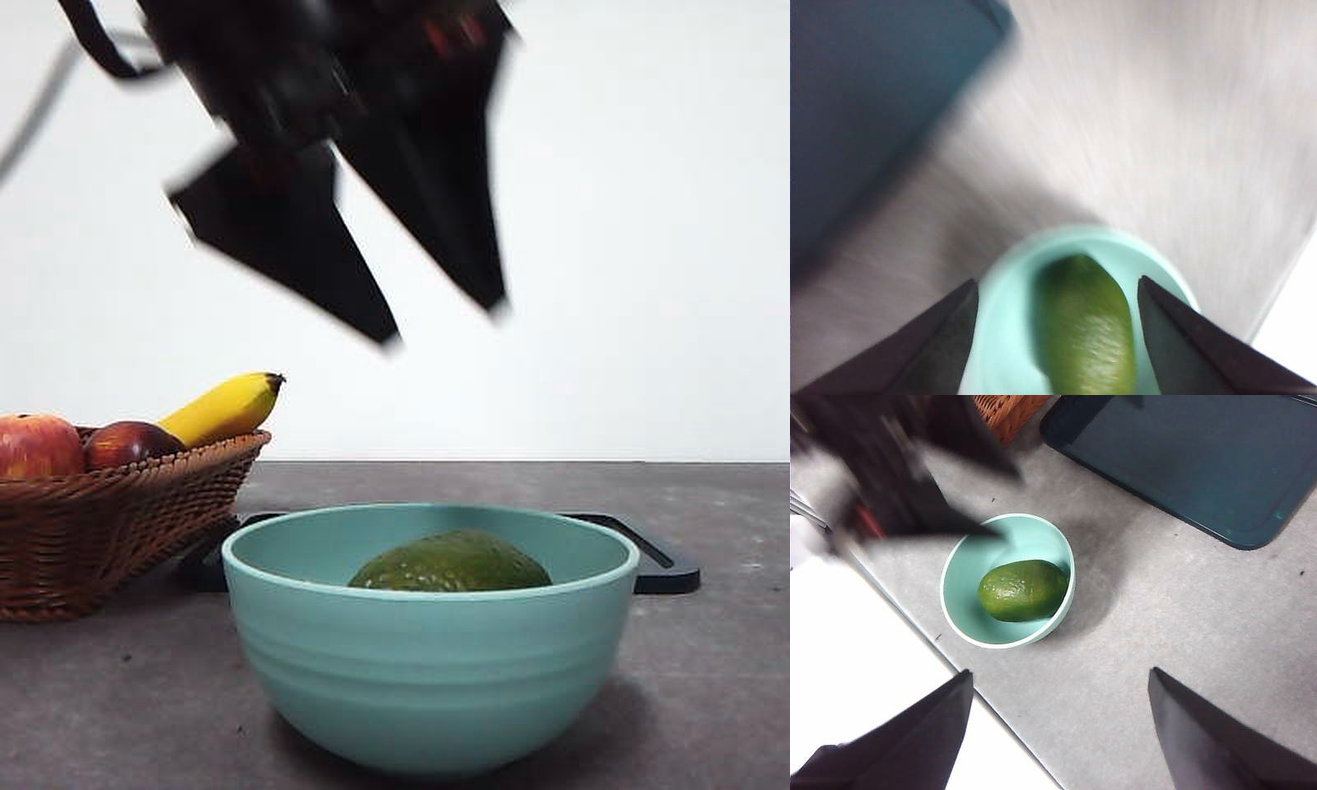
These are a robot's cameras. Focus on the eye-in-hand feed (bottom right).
fingers to the avocado at [1022, 590] forward along the approach axis	0.181 m.
the avocado at [1022, 590] left-right relation to gripper	Left.
required lateral move for the bowl at [959, 601]	Left.
the bowl at [959, 601] along-axis offset from the jaw tips	0.199 m.
